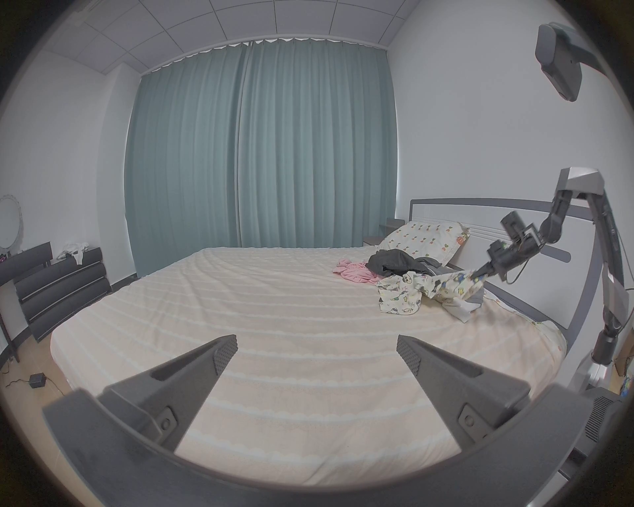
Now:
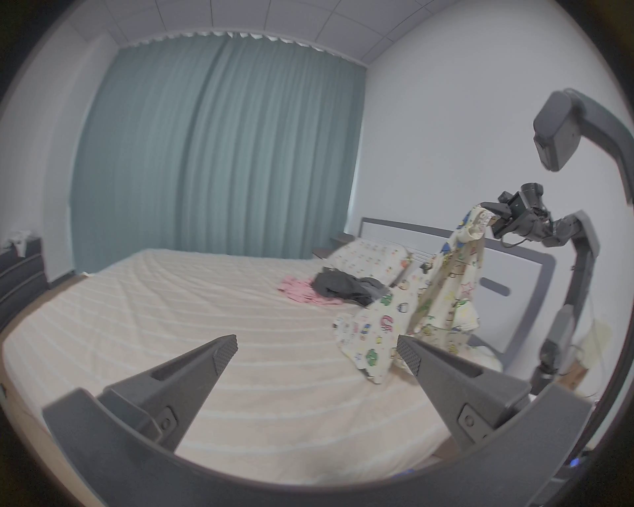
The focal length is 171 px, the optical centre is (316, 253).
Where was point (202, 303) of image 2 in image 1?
[262, 286]
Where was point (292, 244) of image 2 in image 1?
[343, 233]
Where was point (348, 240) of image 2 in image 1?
[399, 225]
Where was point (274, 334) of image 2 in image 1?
[334, 309]
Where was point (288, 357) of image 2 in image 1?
[349, 329]
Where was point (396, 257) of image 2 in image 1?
[451, 235]
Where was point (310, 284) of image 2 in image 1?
[366, 265]
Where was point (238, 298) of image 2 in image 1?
[296, 281]
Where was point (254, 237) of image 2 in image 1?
[305, 230]
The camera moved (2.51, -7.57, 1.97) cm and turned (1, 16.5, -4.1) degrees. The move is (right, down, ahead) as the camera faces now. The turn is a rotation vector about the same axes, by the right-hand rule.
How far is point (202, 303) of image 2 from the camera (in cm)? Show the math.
Same point in image 1: (262, 286)
Lens distortion: too large to triangulate
Estimated depth ≈ 63.4 cm
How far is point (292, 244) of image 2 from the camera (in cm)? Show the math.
Same point in image 1: (343, 233)
Lens distortion: small
With the camera's turn undone = (343, 233) rotated by (-1, -16.5, 4.1) degrees = (295, 236)
Shift in y = 236 − 244 = -8 px, too small to triangulate
Estimated depth ≈ 179.4 cm
